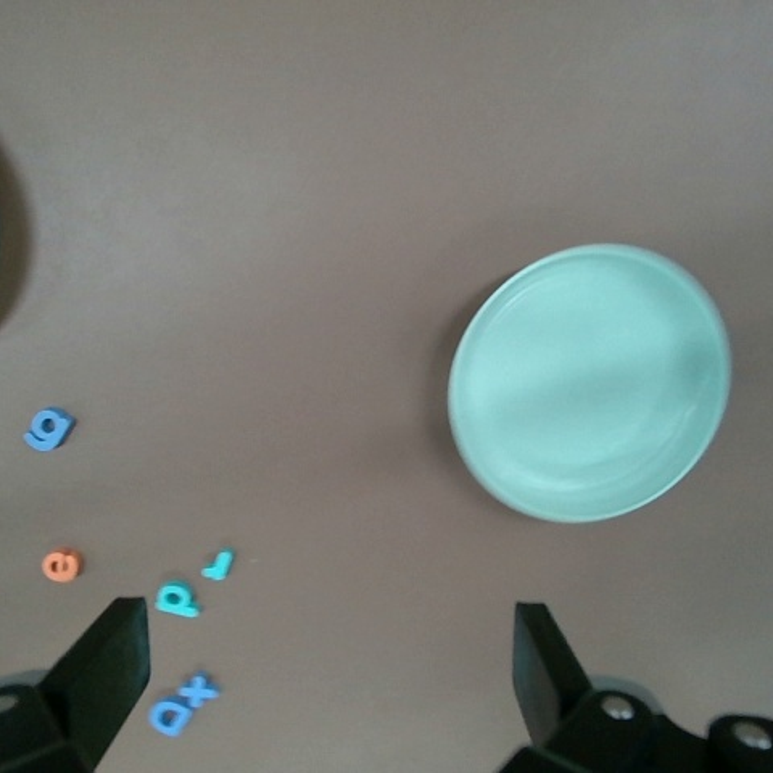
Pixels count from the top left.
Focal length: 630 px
fingertip move to the blue plate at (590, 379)	17cm to the right, then 3cm up, then 30cm forward.
